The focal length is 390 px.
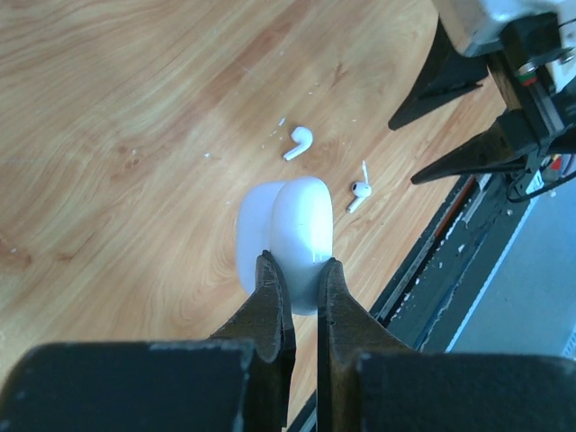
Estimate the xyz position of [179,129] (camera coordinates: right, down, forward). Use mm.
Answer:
(-77, -62, 283)

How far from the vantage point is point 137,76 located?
0.264 meters

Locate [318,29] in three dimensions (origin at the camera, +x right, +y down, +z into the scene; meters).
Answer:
(0.026, -0.159, 0.331)

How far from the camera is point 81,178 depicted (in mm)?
256

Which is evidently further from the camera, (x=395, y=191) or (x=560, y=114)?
(x=395, y=191)

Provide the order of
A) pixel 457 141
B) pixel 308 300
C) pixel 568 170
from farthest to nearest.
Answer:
1. pixel 568 170
2. pixel 457 141
3. pixel 308 300

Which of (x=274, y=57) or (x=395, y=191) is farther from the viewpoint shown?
(x=395, y=191)

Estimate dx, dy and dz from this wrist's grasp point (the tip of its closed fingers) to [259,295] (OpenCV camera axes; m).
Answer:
(-0.015, 0.002, -0.044)

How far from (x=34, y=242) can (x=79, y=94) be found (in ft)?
0.314

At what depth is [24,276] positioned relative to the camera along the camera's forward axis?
246mm

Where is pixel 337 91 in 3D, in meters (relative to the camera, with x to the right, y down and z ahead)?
(0.045, -0.113, 0.351)

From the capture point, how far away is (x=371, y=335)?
0.079 meters

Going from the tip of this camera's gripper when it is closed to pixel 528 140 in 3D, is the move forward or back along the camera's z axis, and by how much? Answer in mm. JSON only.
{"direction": "forward", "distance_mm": 35}

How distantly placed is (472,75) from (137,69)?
22.4 cm

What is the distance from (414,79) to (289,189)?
0.317m

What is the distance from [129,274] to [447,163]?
0.761 ft

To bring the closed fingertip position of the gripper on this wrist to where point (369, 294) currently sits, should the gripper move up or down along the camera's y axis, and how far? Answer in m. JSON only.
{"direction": "down", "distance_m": 0.065}

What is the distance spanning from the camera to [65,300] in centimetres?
26.0

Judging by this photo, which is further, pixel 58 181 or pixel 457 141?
pixel 457 141

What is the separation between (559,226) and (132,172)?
664 mm

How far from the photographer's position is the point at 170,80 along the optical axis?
0.276 meters

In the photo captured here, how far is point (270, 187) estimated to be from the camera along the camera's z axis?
16.4 cm

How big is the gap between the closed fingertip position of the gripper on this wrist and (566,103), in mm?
151

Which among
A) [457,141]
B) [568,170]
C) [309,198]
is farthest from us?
[568,170]

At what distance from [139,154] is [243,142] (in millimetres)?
78

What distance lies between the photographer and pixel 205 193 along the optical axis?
0.299m

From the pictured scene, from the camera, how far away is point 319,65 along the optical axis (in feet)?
1.108
